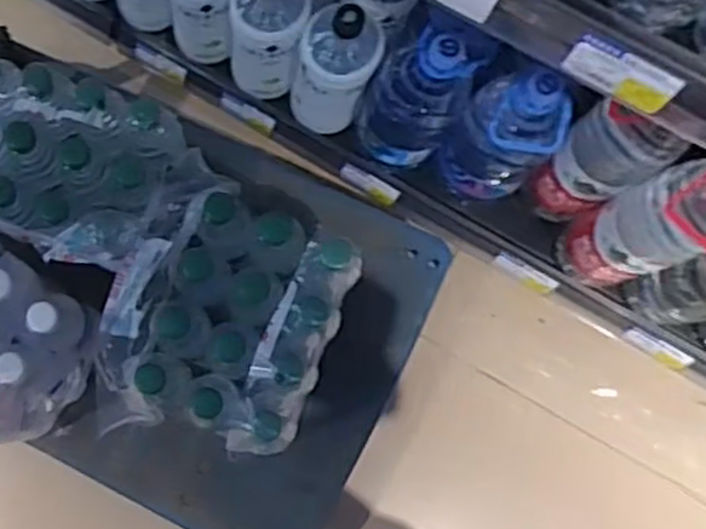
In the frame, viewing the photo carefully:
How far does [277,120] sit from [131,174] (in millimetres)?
253

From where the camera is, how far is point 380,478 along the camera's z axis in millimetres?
1123

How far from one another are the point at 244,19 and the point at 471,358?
584 mm

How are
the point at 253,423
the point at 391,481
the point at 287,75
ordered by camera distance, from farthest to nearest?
the point at 391,481 → the point at 287,75 → the point at 253,423

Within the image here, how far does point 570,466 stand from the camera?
48.40 inches

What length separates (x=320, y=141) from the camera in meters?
1.019

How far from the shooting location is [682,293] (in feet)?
2.996

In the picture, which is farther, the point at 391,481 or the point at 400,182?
the point at 391,481

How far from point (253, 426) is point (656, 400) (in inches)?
27.51

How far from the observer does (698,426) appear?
4.062ft

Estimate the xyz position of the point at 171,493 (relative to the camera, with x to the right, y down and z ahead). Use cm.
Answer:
(-23.1, 29.4, 96.2)

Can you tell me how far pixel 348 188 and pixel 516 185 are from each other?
7.86 inches

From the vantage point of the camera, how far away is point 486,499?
1.189m

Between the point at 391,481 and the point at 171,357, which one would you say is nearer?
the point at 171,357

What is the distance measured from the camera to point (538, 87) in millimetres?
794

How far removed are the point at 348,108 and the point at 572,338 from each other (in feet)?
1.633

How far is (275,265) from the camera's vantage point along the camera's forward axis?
0.790m

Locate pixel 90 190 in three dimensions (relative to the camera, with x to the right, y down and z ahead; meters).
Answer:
(-0.275, -0.079, 0.792)

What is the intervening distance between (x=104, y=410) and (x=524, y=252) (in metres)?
0.547

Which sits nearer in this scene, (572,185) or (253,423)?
(253,423)

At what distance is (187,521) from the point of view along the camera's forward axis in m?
0.959

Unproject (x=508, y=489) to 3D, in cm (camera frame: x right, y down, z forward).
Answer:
(21.6, 33.2, 120.4)

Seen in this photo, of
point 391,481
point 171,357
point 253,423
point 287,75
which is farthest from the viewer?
point 391,481
